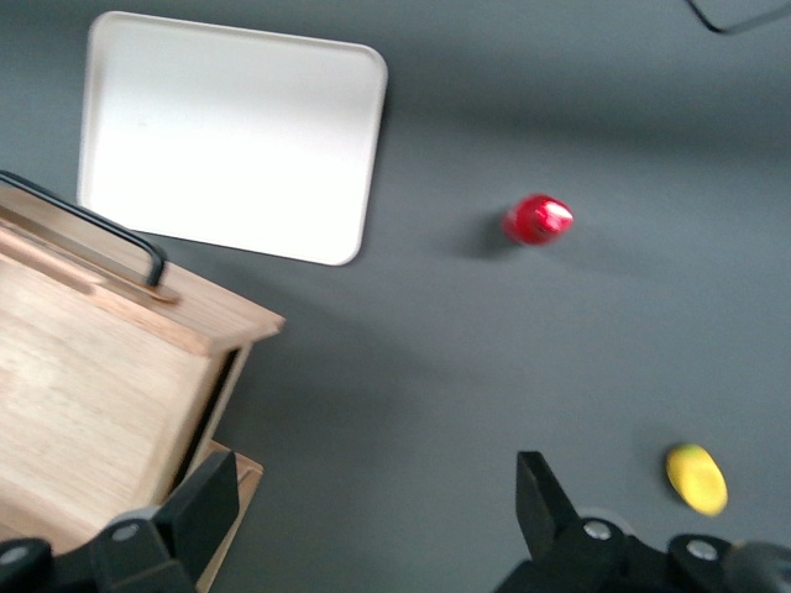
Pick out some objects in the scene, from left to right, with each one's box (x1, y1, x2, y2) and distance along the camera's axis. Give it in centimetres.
- wooden box: [0, 187, 283, 552], 44.1 cm
- white tray: [79, 12, 387, 266], 59.9 cm
- red ball: [503, 194, 573, 245], 41.7 cm
- yellow oval object: [666, 444, 728, 516], 57.1 cm

